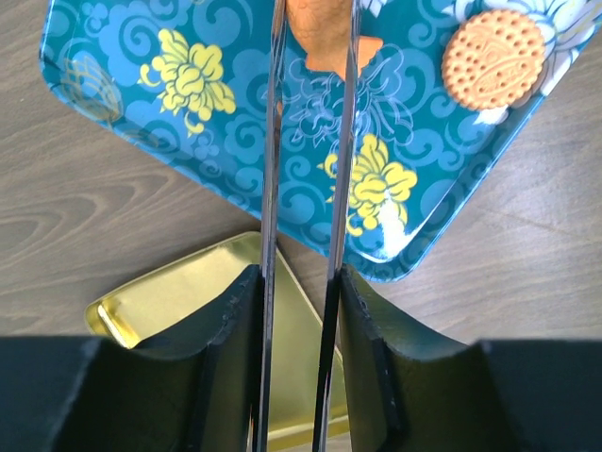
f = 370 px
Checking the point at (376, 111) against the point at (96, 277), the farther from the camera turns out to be the point at (96, 277).
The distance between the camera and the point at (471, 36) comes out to 18.1 centimeters.
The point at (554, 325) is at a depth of 23.5 centimeters.
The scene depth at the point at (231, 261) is 25.9 centimeters.
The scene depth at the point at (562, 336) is 23.7 centimeters.
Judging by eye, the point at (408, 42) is 19.7 centimeters from the camera.
